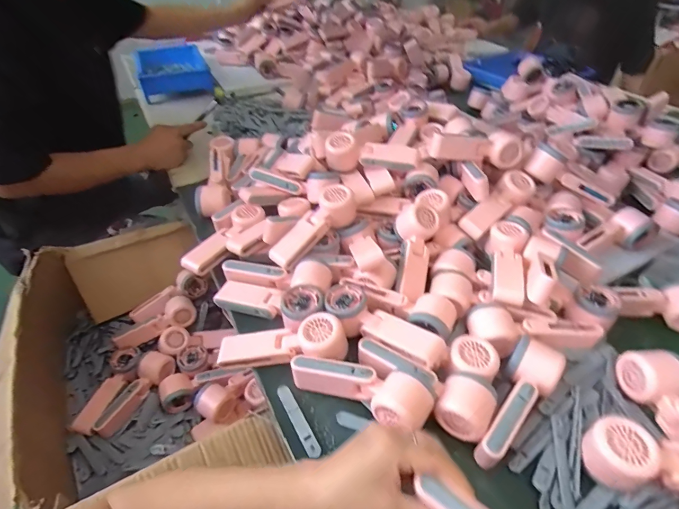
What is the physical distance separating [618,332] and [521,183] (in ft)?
0.913

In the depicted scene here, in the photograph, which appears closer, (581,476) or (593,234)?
(581,476)

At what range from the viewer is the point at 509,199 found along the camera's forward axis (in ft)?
2.073

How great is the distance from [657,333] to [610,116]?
55.4 centimetres

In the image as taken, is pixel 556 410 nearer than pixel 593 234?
Yes

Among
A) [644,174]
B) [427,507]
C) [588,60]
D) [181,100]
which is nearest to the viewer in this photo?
[427,507]

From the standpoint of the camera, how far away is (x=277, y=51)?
4.231 ft

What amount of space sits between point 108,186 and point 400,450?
3.071 ft

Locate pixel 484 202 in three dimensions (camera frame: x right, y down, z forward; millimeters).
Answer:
(239, -86, 624)

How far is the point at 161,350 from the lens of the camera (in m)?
0.762

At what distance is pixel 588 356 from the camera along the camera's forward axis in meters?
0.495

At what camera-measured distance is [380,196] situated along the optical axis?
2.157 ft

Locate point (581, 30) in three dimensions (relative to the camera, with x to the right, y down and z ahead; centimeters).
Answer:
(88.6, -82.1, 138.4)

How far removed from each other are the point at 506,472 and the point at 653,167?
84.7 cm

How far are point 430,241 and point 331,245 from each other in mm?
164

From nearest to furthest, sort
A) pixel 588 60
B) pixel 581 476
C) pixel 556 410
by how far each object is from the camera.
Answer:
pixel 581 476
pixel 556 410
pixel 588 60

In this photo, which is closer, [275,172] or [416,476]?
[416,476]

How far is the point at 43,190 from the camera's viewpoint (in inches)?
27.33

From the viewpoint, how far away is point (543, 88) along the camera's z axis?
103.9 cm

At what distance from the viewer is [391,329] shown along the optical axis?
1.617ft

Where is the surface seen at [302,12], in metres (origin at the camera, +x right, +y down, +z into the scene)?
(-0.122, -0.791, 1.237)

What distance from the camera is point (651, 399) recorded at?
0.443m

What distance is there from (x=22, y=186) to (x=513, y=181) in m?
0.857
